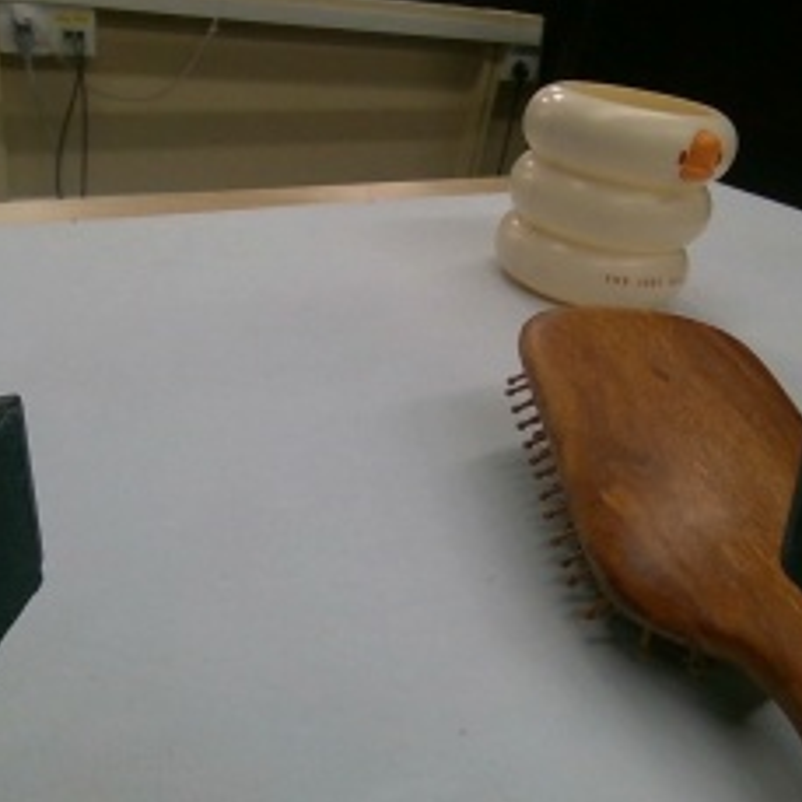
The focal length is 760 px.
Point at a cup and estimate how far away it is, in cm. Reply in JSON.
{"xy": [618, 194], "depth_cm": 36.3}
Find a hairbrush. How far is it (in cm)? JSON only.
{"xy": [656, 460], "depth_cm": 19.5}
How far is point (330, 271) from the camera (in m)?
0.40
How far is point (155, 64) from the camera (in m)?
1.53
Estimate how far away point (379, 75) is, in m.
1.76
